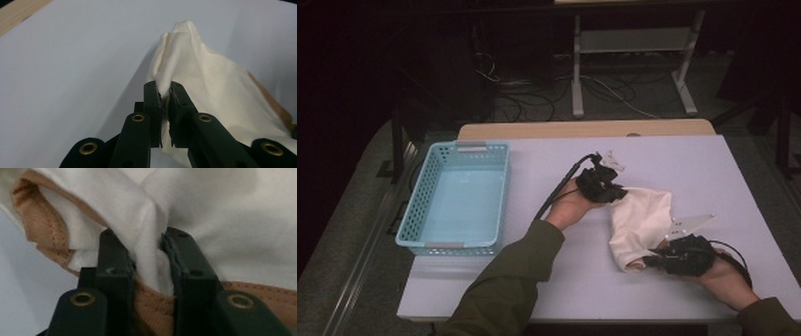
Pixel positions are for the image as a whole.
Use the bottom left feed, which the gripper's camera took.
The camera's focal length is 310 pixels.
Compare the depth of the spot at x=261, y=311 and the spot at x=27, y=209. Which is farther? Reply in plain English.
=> Looks like the spot at x=27, y=209.
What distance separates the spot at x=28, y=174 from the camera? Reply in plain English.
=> Approximately 10.2 centimeters.
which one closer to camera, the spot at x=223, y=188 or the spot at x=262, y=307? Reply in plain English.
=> The spot at x=262, y=307 is closer.
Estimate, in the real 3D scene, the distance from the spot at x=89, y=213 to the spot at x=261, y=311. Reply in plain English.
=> ~6.0 centimeters
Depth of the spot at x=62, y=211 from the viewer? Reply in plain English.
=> It's 10.7 centimeters away.
